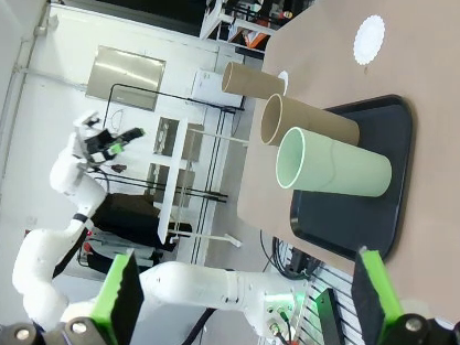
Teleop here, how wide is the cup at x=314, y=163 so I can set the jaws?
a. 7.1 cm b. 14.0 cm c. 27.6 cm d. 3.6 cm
a
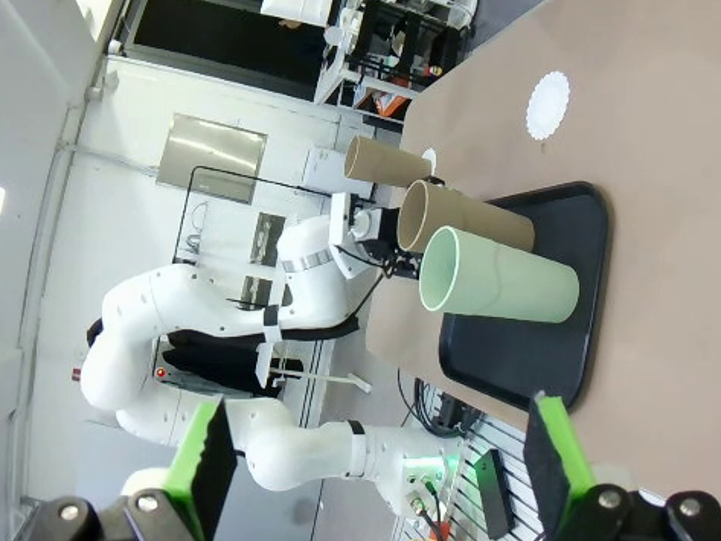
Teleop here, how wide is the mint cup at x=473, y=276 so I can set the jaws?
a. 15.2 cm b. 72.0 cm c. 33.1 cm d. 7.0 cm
d
